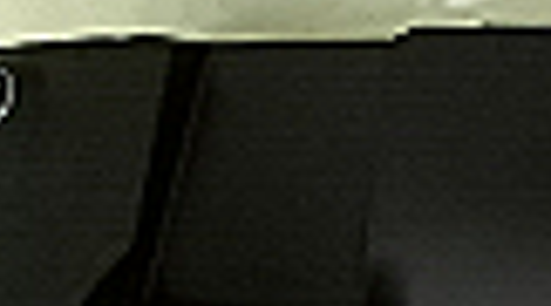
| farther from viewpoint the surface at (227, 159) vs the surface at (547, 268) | the surface at (227, 159) |
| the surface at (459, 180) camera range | 41.2cm |
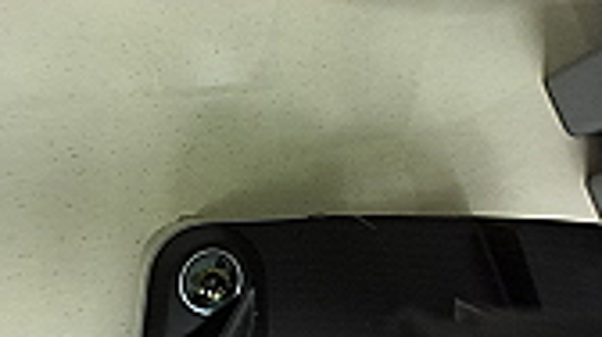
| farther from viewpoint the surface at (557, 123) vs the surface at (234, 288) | the surface at (557, 123) |
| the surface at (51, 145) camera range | 55.0cm |
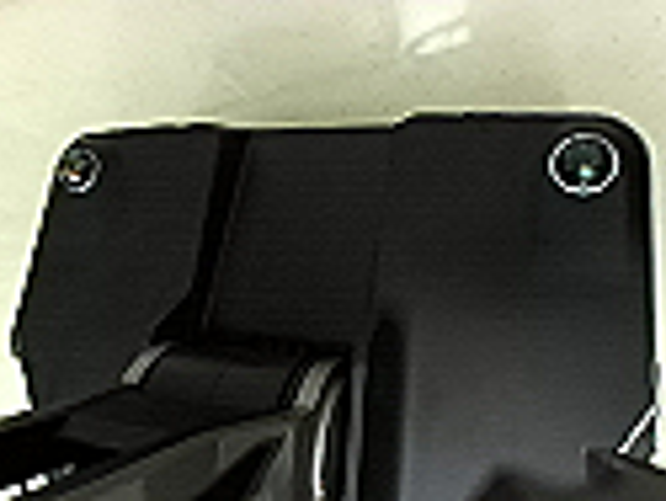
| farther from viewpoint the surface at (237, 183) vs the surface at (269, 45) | the surface at (269, 45) |
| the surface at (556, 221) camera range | 39.1cm |
